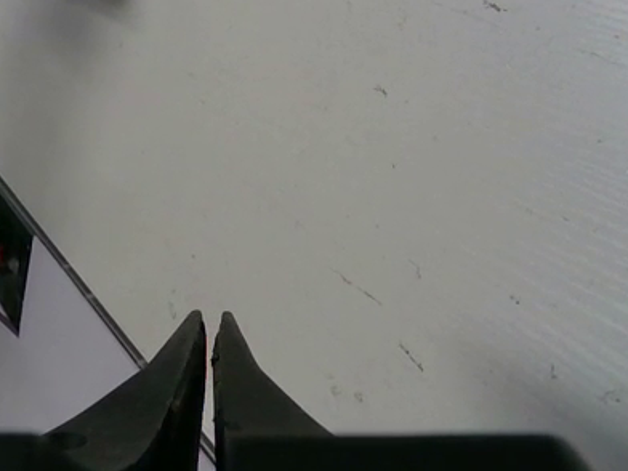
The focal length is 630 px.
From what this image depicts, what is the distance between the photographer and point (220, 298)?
0.40 meters

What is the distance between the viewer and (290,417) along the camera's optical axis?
0.291 feet

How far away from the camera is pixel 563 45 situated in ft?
0.81

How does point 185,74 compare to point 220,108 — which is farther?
point 185,74

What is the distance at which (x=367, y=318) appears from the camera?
0.31 meters

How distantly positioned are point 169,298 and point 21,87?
1.131 ft

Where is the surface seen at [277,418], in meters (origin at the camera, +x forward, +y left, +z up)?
(0.086, 0.005, -0.025)

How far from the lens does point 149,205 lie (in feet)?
1.49

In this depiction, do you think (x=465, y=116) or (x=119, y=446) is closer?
(x=119, y=446)

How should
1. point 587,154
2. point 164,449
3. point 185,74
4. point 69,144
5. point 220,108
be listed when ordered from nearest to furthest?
1. point 164,449
2. point 587,154
3. point 220,108
4. point 185,74
5. point 69,144

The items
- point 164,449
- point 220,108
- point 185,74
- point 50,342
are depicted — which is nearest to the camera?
point 164,449

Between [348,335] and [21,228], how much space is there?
441 millimetres

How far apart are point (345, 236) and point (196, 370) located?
22.0 cm

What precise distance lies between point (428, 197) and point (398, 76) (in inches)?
2.34

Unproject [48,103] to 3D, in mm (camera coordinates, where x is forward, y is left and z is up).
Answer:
(580, 254, 127)

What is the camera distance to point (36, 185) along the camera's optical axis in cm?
60.4

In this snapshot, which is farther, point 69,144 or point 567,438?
point 69,144

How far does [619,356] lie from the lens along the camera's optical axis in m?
0.24

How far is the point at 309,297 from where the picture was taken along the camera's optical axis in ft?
1.12

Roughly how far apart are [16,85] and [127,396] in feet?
2.11

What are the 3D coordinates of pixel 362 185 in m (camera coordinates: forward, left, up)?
(0.315, -0.023, 0.025)

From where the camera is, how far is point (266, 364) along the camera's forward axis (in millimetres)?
367

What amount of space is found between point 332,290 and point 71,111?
0.34 metres
